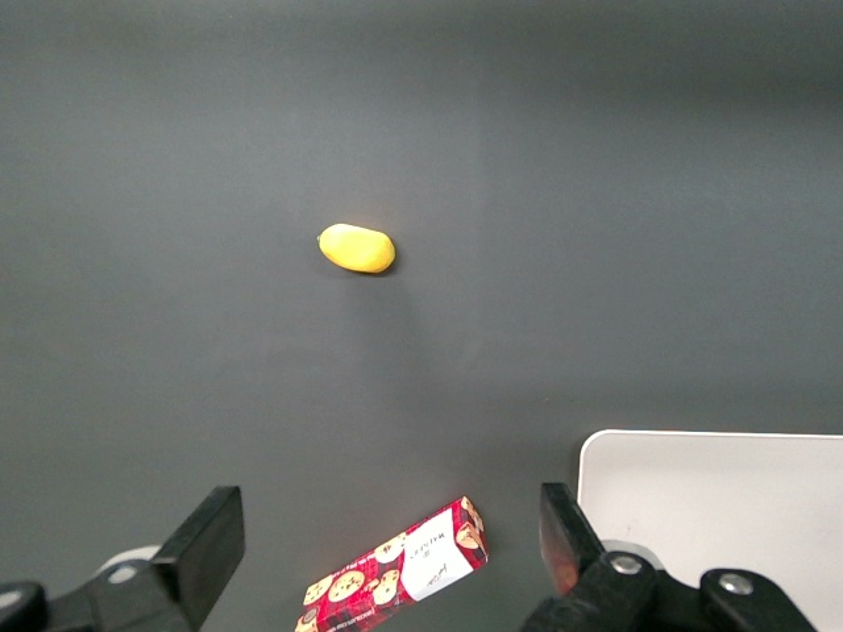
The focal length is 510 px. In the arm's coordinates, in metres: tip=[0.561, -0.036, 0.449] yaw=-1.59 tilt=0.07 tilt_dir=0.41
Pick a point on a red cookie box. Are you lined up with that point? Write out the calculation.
Red cookie box: at (440, 549)
Where the gripper would land: (424, 329)
Gap right in the picture ≈ 0.017 m
Gap up in the picture ≈ -0.238 m
Picture right, in the arm's axes = (cos(yaw), sin(yaw)) = (cos(-1.59), sin(-1.59)) = (-0.019, -1.000)
Picture up, in the arm's axes = (-sin(yaw), cos(yaw)) = (1.000, -0.019)
Move = gap right * picture right + gap up * picture up = 0.017 * (-0.019, -1.000) + (-0.238) * (1.000, -0.019) = (-0.238, -0.012) m
Goal = tip + move = (0.561, -0.036) + (-0.238, -0.012) = (0.323, -0.048) m
Distance to move = sqrt((-0.238)^2 + (-0.012)^2) = 0.238 m
Lined up (within 0.02 m)? 0.238 >= 0.02, so no
